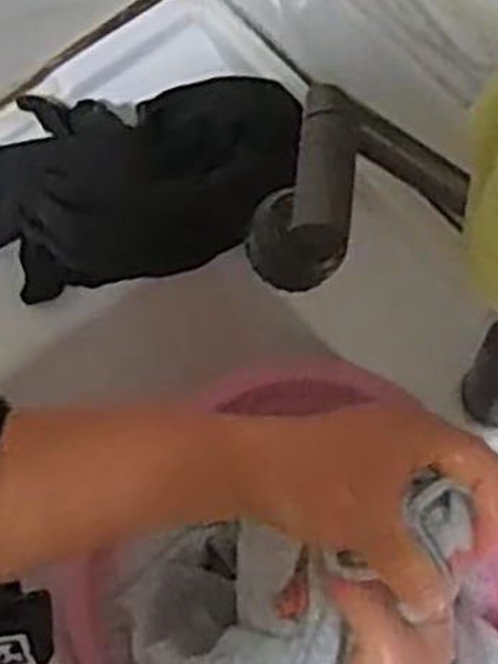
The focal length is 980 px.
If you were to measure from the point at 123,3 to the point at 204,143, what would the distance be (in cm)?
16.9

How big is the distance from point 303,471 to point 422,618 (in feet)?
0.297

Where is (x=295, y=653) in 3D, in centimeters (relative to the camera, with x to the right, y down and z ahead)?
(2.2, 14.9, 45.4)

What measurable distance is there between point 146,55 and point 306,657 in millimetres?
538

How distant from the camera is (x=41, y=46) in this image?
0.781 meters

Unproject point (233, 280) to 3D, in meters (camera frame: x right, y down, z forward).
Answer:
(-0.012, -0.040, 0.763)

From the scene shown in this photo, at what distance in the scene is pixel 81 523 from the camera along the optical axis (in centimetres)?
41.7

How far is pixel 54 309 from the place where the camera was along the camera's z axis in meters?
0.770

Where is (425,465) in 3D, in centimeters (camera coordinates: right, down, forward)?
(7.6, 5.8, 41.9)

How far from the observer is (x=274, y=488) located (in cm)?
41.3

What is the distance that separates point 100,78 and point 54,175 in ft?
0.415

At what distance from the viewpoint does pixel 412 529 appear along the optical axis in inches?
16.15

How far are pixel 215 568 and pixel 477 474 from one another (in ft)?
1.155

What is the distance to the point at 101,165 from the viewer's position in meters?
0.726

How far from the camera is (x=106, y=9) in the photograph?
0.801 m

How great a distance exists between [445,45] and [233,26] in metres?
0.257

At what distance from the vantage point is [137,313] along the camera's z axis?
76.9 cm

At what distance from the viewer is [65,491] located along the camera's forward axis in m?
0.418
